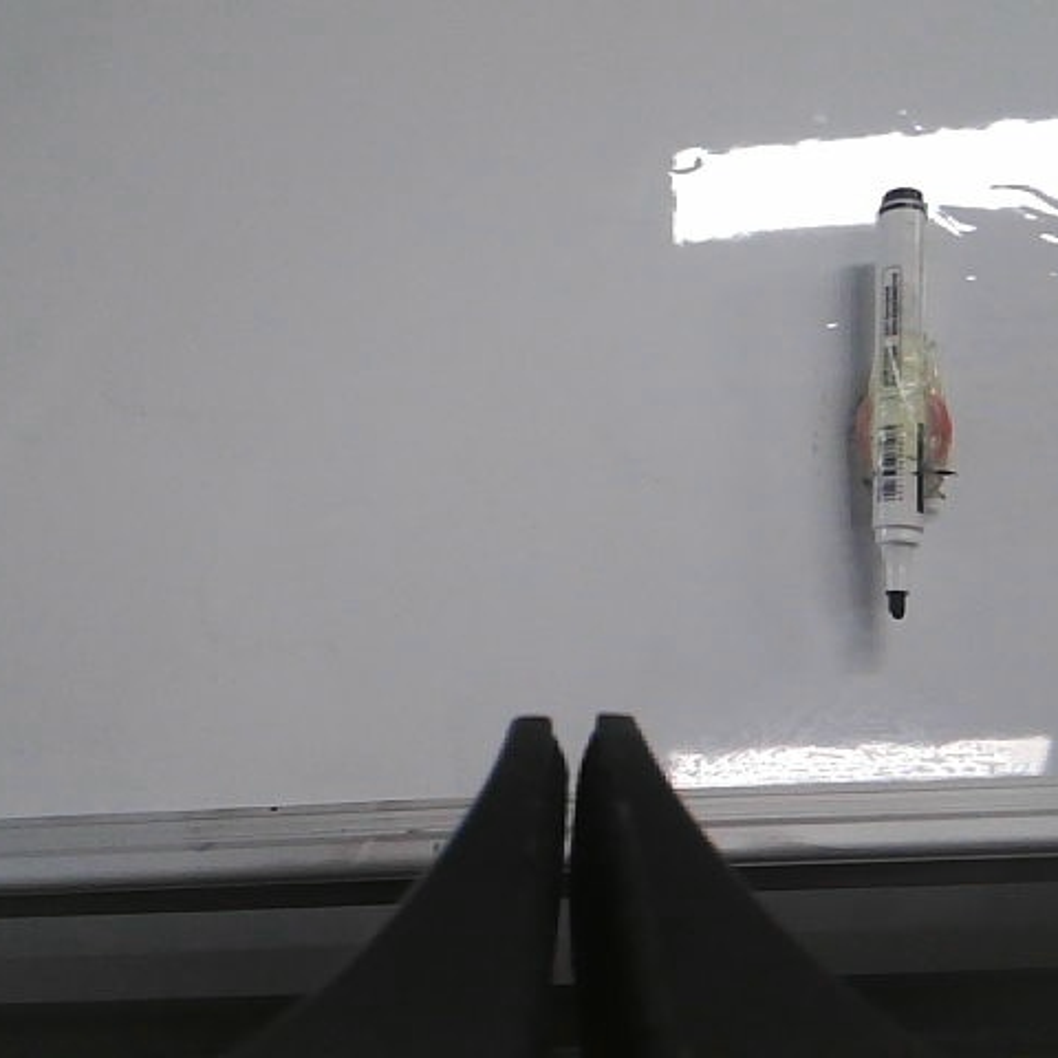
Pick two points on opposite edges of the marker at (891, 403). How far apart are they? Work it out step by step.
Actual size ≈ 2.5 cm
Opposite edges: (860, 407), (943, 398)
Apparent size = √((943 − 860)² + (407 − 398)²) = 83 px
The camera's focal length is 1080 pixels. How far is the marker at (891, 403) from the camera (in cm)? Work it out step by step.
Depth = focal length × actual size ÷ apparent size = 1080 × 2.5 ÷ 83 = 32.5 cm
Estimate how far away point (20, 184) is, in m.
0.38
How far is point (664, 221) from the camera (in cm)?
37.4
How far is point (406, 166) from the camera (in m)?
0.38
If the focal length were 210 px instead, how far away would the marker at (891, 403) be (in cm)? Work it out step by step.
Depth = focal length × actual size ÷ apparent size = 210 × 2.5 ÷ 83 = 6.3 cm
